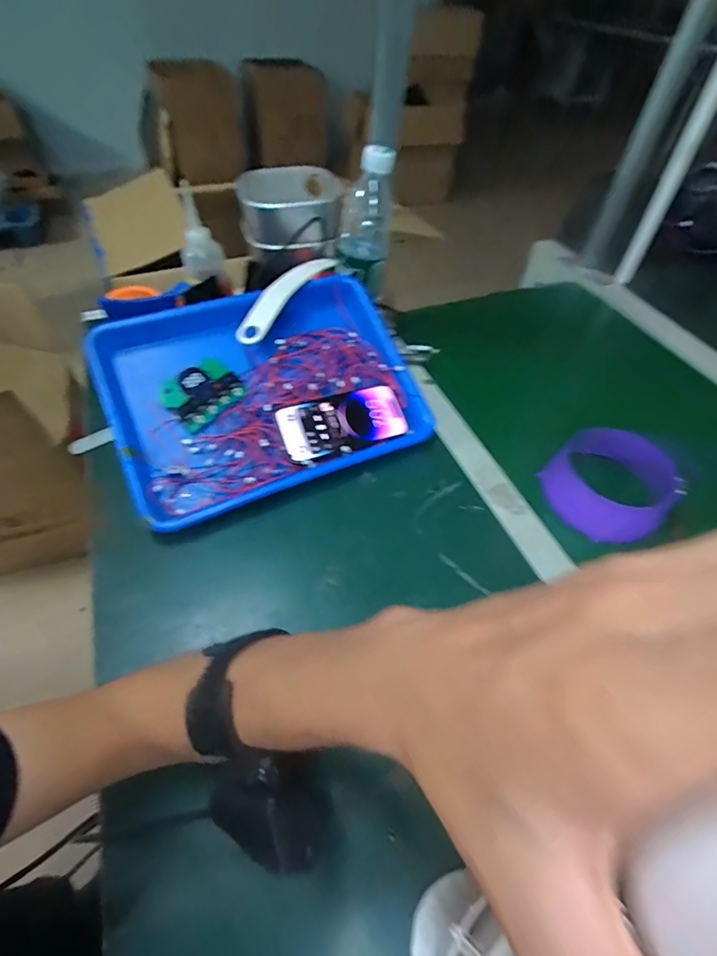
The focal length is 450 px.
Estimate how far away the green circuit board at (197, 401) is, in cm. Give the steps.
Endpoints: (172, 416), (230, 370)
Real span ~ 8.3 cm
Apparent span = sqrt((230 - 172)**2 + (416 - 370)**2) = 74 px
Distance = focal length * real span / apparent span = 450 * 8.3 / 74 = 50.5 cm
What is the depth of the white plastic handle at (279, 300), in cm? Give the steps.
Endpoints: (239, 343), (324, 258)
Real span ~ 15.4 cm
Apparent span = sqrt((324 - 239)**2 + (343 - 258)**2) = 120 px
Distance = focal length * real span / apparent span = 450 * 15.4 / 120 = 57.8 cm
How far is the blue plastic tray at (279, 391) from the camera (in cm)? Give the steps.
Endpoints: (111, 438), (395, 342)
Real span ~ 34.4 cm
Apparent span = sqrt((395 - 111)**2 + (438 - 342)**2) = 300 px
Distance = focal length * real span / apparent span = 450 * 34.4 / 300 = 51.6 cm
